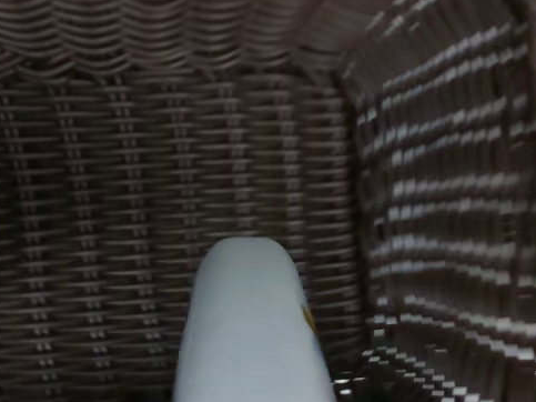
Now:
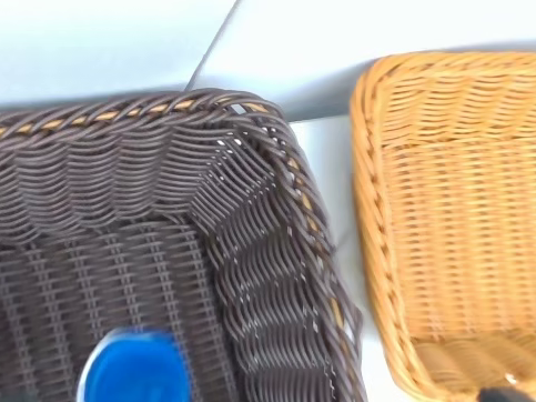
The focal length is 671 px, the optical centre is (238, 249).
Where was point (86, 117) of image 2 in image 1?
out of view
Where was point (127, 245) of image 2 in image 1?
[246, 104]
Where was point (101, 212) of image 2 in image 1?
[221, 49]
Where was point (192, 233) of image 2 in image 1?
[338, 102]
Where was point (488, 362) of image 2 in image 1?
out of view
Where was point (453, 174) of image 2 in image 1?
out of view
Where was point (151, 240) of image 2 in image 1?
[280, 102]
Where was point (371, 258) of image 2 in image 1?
out of view
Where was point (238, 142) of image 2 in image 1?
out of view
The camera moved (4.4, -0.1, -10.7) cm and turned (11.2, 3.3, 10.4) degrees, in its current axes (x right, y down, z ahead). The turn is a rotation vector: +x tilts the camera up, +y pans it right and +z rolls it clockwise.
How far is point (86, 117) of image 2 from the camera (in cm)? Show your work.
Match in image 1: out of view, so can't triangulate
Depth by eye ≈ 29.2 cm
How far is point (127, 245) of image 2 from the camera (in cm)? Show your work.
Match in image 1: (246, 104)
Lens distortion: small
With the camera's turn undone = (246, 104) rotated by (-11.2, -3.3, -10.4) degrees = (194, 241)
Parallax in x = 194 − 127 = 67 px
Pixels from centre = 194 − 238 = -44 px
Depth = (focal length × move right − pixels from centre × move ahead) ÷ parallax = (671 × 4.4 − (-44) × (-10.7)) ÷ 67 = (2952.4 − 470.8) ÷ 67 = 2481.6 ÷ 67 = 37.0 cm
